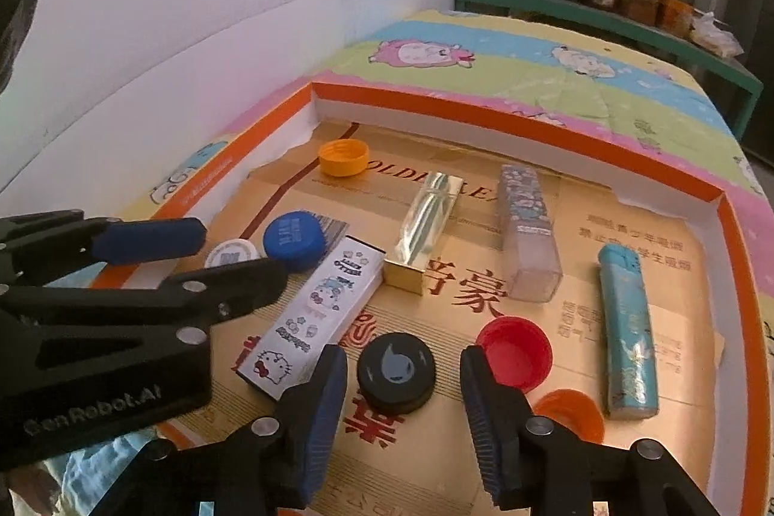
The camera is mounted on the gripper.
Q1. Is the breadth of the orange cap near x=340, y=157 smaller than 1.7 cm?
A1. Nope

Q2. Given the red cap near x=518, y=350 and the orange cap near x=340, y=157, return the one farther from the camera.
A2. The orange cap, it's more distant.

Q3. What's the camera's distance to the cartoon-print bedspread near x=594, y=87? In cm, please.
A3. Its depth is about 33.1 cm.

